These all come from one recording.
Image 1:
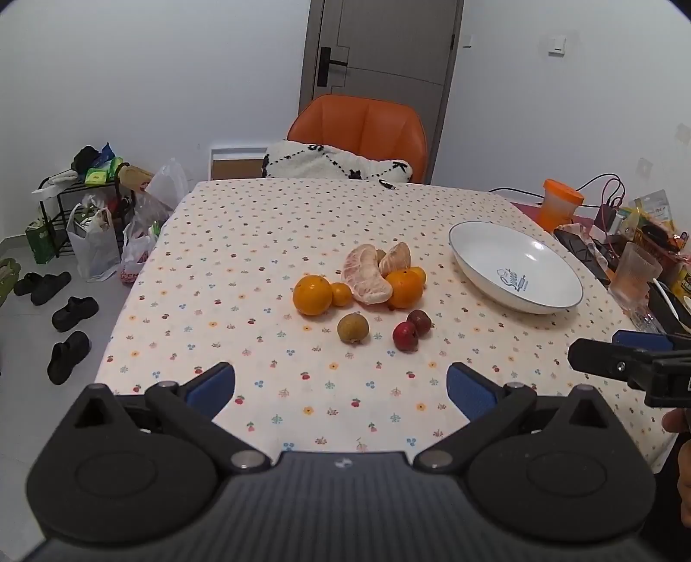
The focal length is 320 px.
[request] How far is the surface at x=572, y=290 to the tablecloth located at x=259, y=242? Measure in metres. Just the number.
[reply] 0.424
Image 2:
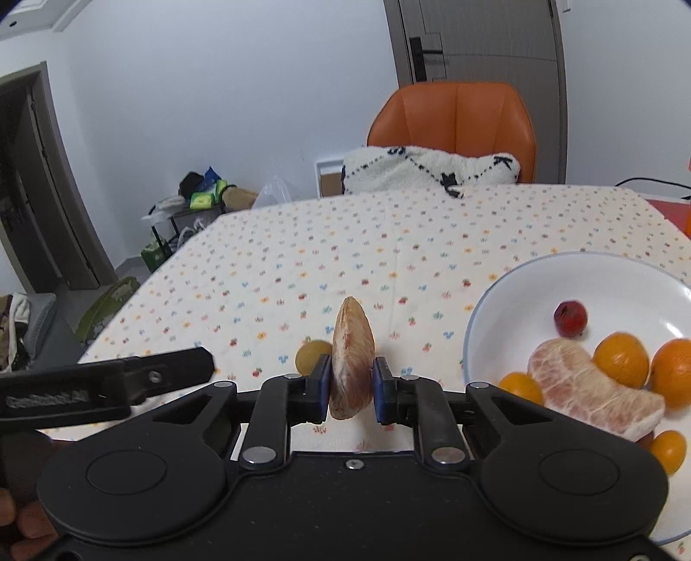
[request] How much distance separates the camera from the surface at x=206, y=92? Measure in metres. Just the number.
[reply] 1.435
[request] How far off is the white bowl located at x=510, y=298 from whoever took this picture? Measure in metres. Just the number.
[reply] 0.185
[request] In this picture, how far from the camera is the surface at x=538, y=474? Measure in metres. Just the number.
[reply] 0.045
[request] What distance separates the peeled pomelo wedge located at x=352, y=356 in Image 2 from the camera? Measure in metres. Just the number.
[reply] 0.124
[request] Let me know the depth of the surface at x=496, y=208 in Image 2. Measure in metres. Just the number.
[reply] 0.363
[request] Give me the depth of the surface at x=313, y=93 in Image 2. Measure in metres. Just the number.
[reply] 1.412
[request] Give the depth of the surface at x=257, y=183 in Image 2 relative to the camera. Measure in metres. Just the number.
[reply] 1.737
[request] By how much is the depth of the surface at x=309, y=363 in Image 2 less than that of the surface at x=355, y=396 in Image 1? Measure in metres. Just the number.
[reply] 0.051
